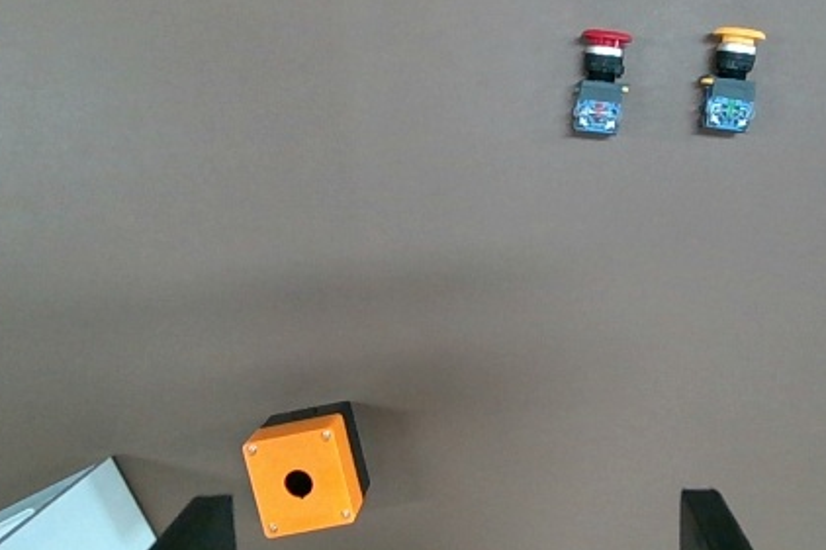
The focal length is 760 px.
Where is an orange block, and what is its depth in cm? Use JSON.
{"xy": [304, 457], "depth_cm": 57.3}
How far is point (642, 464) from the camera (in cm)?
63.0
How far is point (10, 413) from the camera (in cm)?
63.7
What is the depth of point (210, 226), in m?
0.616
